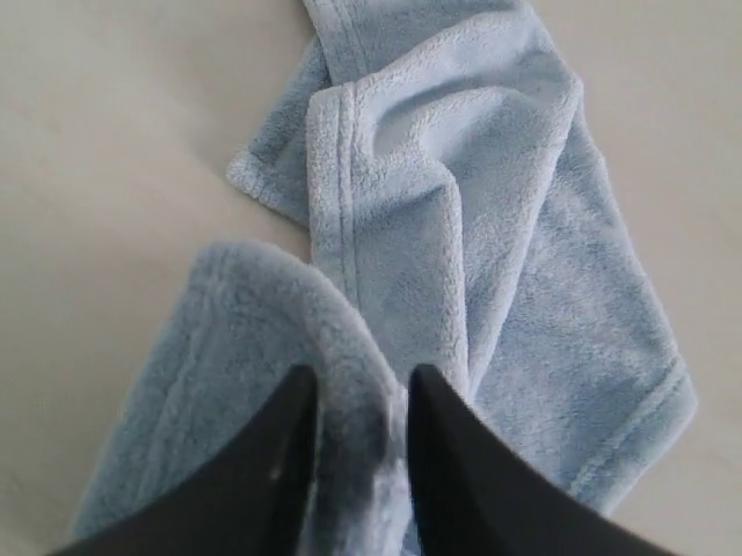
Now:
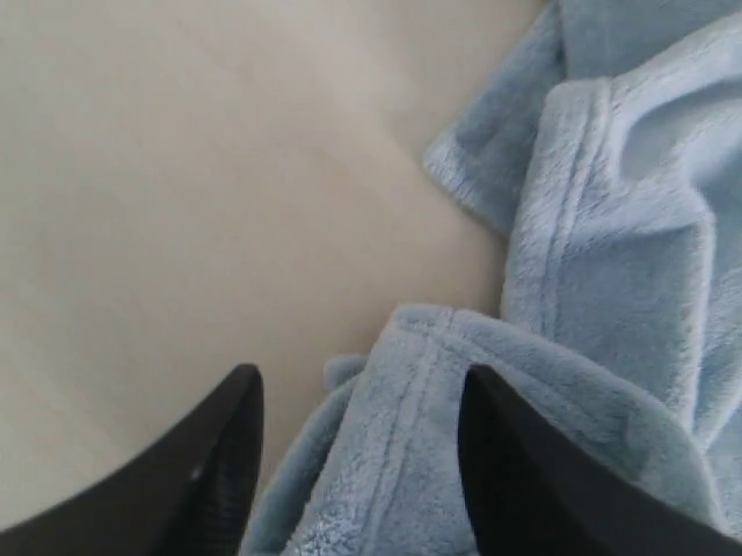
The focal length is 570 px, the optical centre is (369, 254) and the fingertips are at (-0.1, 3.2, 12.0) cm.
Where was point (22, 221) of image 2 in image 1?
out of view
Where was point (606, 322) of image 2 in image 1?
[393, 274]
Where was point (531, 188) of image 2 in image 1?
[312, 175]
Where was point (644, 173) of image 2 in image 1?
[391, 149]
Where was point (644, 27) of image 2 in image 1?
[383, 47]
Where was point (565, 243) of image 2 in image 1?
[352, 219]
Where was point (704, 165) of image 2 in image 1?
[444, 142]
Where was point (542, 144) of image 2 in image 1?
[310, 137]
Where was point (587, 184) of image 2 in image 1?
[351, 164]
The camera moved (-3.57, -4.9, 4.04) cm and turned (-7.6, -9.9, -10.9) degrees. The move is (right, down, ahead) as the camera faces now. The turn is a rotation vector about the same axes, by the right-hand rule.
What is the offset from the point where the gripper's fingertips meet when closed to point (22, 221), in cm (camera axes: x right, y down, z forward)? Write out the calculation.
Match in image 1: out of view, so can't triangulate
Depth ~ 24.9 cm
Right of the camera ~ -15.0 cm
Down from the camera ~ -1.4 cm
Offset = (right, down, depth) - fingertips = (-15.0, -1.4, 24.9) - (-0.1, 3.2, 12.0) = (-14.9, -4.6, 12.9) cm
Would the fingertips close on that exact spot? no
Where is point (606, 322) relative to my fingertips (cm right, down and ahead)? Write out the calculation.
Match in image 1: (393, 274)
Lens distortion: small
Corrected for the turn = (393, 274) rotated by (7.6, 9.9, 10.9) degrees = (496, 212)
Parallax in x = 496 - 606 = -110 px
Pixels from centre = 496 - 369 = 127 px
Depth = (focal length * move right - pixels from centre * move ahead) / parallax = (570 * (-3.57) - 127 * 4.04) / (-110) = (-2034.9 - 513.08) / (-110) = -2547.98 / (-110) = 23.2 cm
Right of the camera = (x - centre x) * depth / focal length = (606 - 369) * 23.2 / 570 = 9.6 cm
Down from the camera = (y - centre y) * depth / focal length = (322 - 254) * 23.2 / 570 = 2.8 cm
Offset = (right, down, depth) - fingertips = (9.6, 2.8, 23.2) - (-0.1, 3.2, 12.0) = (9.7, -0.4, 11.2) cm
Would the fingertips close on that exact spot? no
